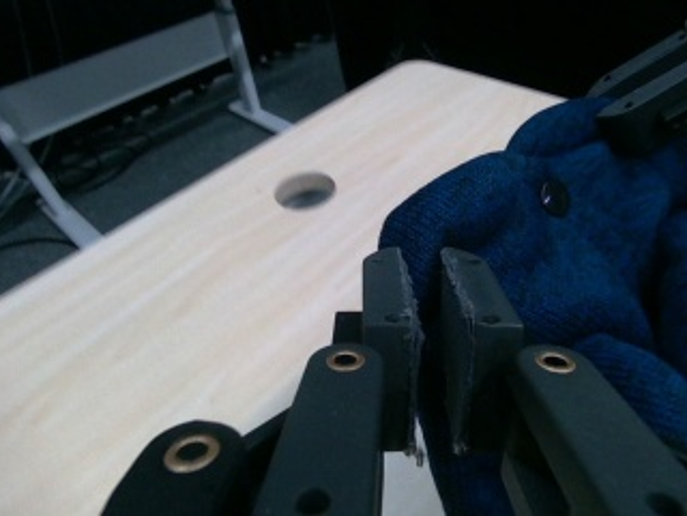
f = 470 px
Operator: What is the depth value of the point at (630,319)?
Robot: Around 0.10 m
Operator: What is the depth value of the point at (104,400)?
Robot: Around 0.27 m
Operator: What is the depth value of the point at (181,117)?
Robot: Around 1.91 m
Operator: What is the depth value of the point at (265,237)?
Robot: Around 0.35 m
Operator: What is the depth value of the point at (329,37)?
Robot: Around 2.39 m
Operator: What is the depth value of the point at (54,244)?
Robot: Around 1.46 m
